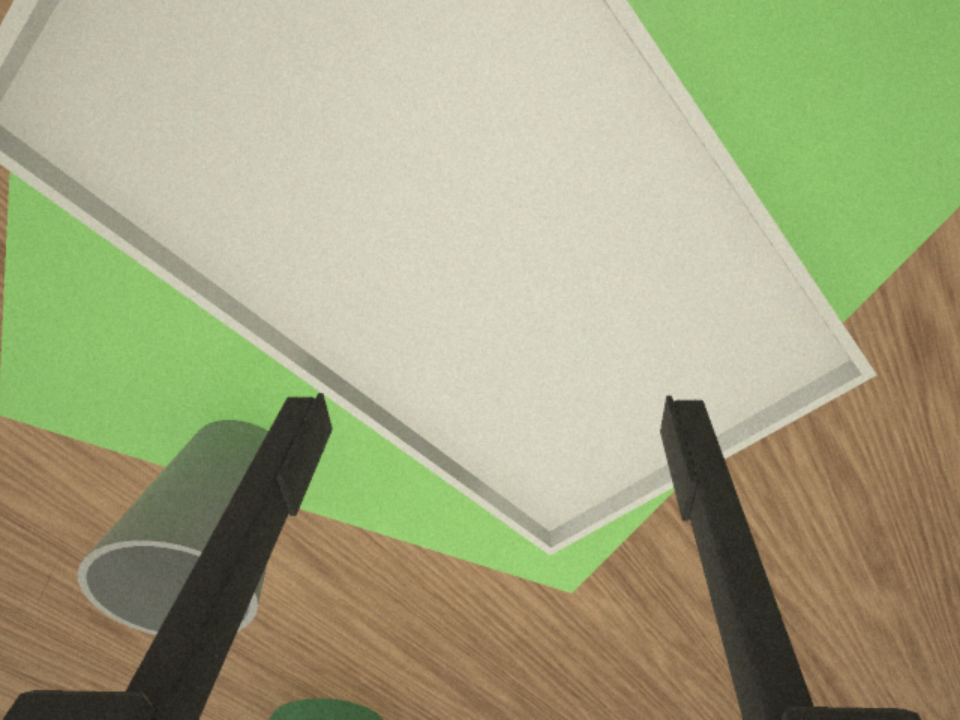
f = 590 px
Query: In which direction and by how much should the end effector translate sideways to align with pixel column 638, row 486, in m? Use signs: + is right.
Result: +0.064
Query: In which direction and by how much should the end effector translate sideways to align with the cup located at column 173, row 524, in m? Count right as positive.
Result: -0.123
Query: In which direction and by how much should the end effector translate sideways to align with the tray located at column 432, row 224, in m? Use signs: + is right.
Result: -0.029
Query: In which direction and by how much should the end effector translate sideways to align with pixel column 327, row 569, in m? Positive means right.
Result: -0.109
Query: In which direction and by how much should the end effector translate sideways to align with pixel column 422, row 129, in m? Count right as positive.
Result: -0.029
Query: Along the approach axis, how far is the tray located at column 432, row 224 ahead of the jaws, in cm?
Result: 9.7
